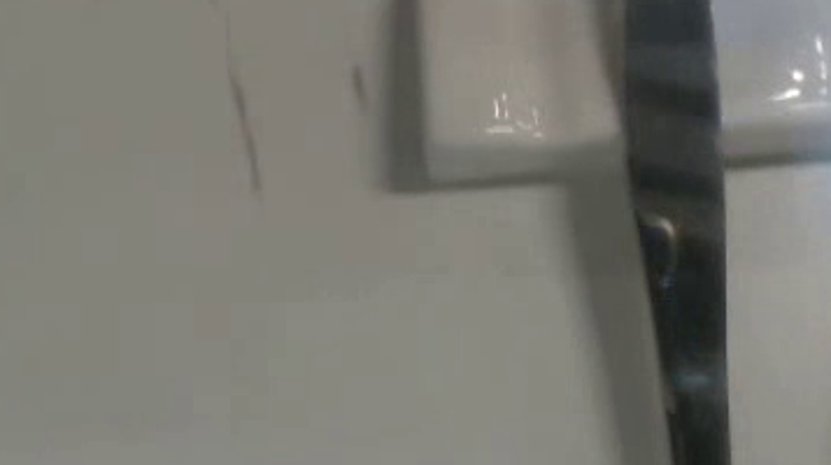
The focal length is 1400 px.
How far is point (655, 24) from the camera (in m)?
0.259
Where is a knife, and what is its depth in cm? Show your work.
Location: (671, 75)
Opposite edges: (644, 257), (725, 252)
Span in pixels = sqrt((725 - 644)^2 + (257 - 252)^2) = 81 px
Actual span: about 1.5 cm
Distance = focal length * actual span / span in pixels = 1400 * 1.5 / 81 = 25.9 cm
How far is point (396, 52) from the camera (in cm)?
28.3
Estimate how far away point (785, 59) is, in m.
0.258
